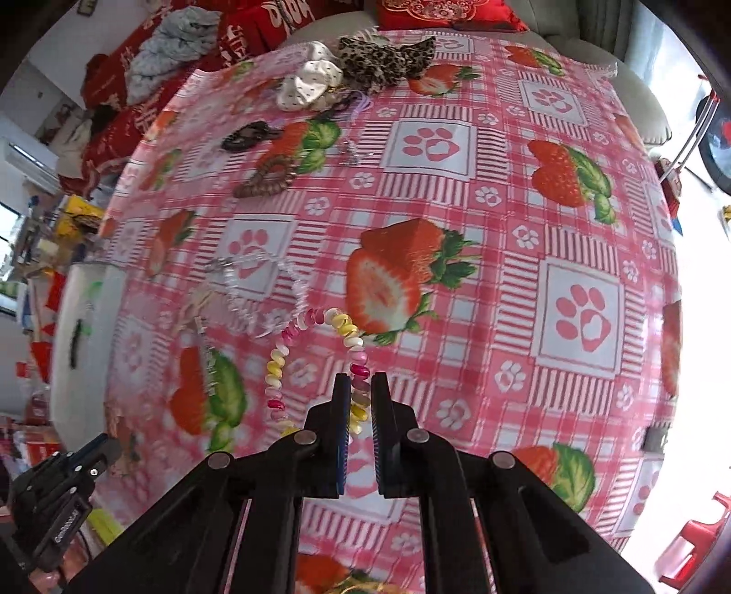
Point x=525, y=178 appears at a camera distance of 17.0 centimetres.
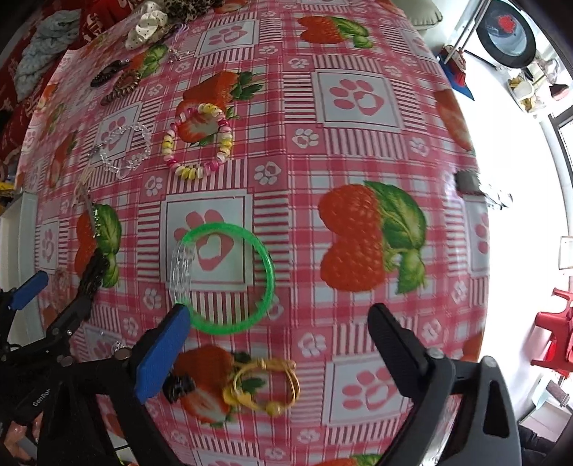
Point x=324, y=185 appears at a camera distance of 15.6 centimetres.
